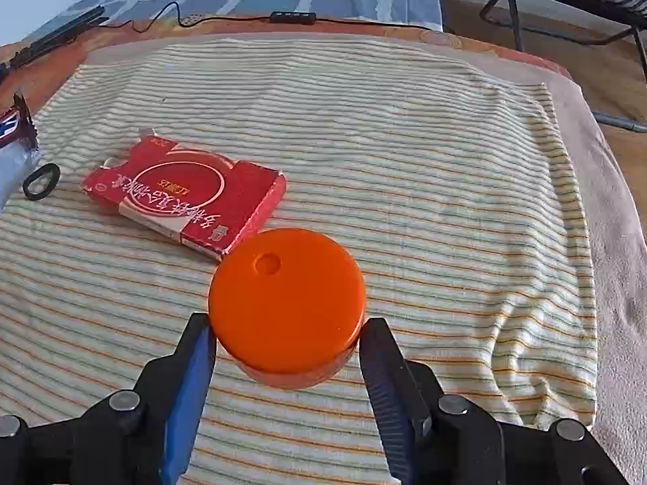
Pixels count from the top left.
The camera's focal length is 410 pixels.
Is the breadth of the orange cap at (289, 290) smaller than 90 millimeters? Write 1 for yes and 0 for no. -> 1
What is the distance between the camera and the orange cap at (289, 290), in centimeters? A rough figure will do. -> 11 centimeters
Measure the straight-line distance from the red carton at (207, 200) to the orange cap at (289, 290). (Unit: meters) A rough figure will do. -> 0.18 meters
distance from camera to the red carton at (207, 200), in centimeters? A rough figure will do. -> 28 centimeters
